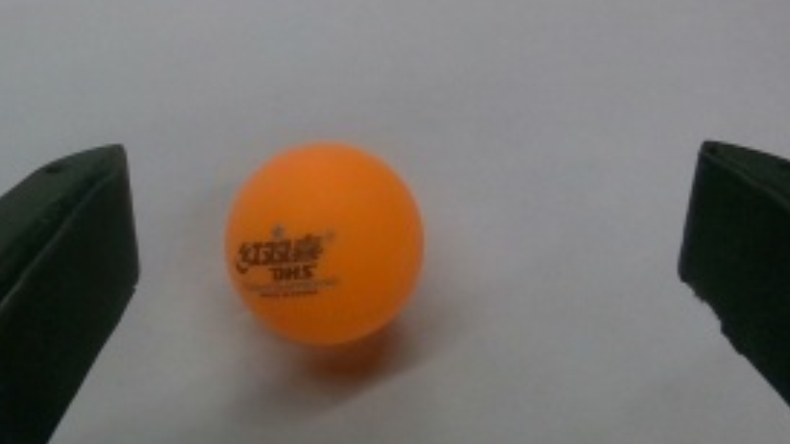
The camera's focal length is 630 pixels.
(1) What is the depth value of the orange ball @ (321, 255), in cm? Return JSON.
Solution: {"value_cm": 10.9}
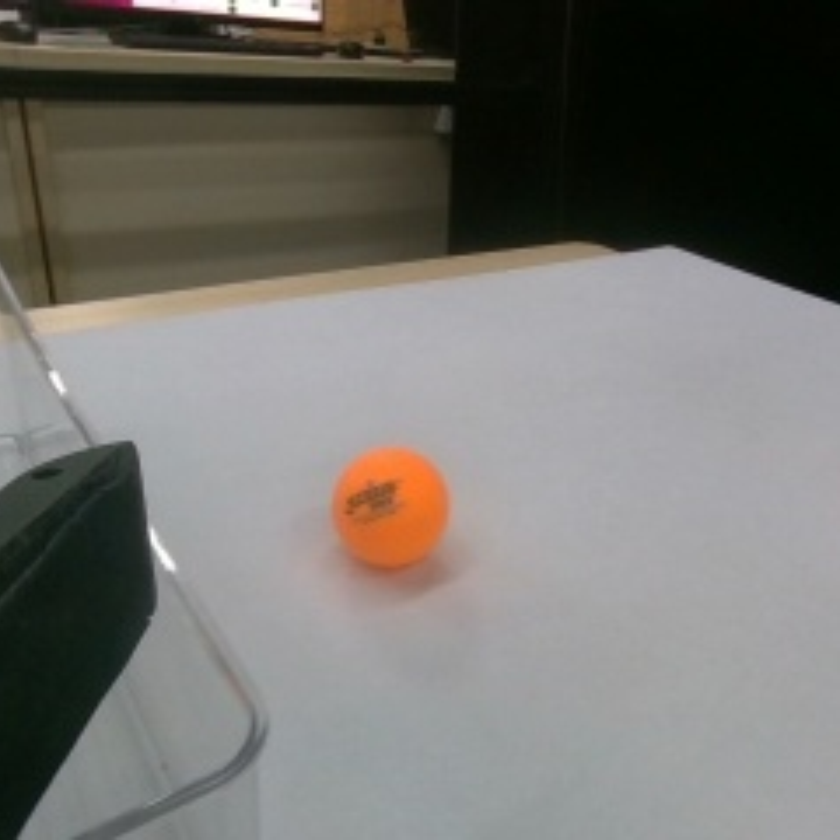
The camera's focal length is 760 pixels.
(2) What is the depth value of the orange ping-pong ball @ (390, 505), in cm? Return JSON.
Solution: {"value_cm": 24.4}
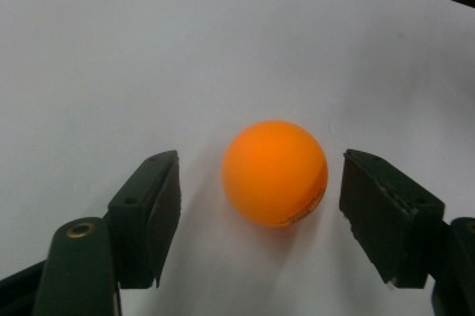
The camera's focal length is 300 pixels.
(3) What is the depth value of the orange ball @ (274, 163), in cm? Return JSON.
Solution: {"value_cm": 8.5}
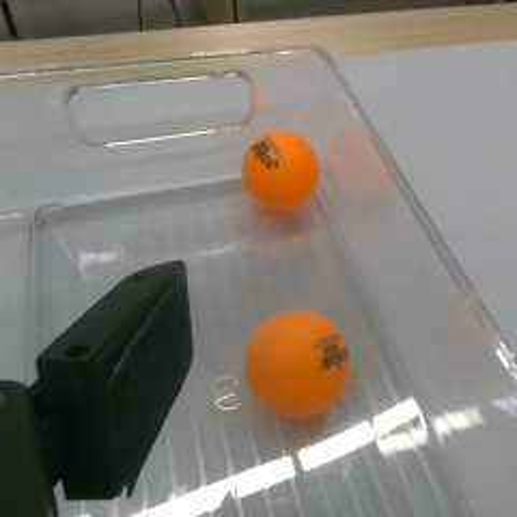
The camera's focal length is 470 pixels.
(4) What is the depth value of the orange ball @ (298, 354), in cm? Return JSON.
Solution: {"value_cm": 16.8}
